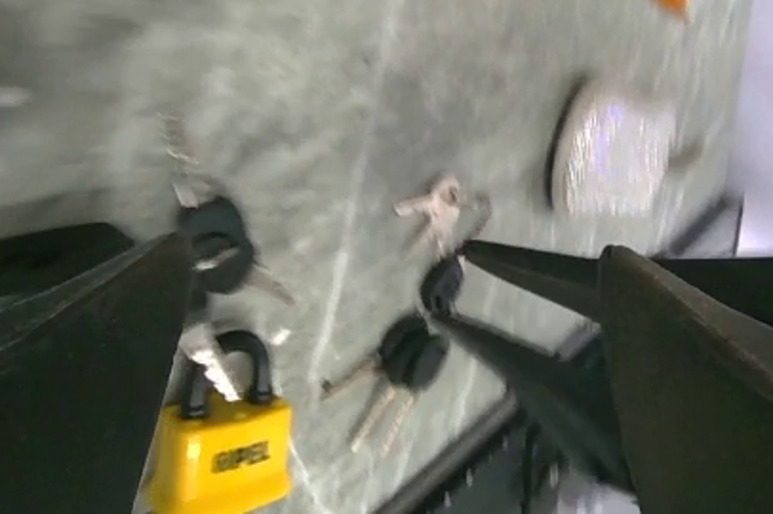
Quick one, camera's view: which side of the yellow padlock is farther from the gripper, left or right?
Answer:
left
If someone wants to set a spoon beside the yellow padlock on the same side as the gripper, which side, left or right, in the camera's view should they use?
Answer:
right
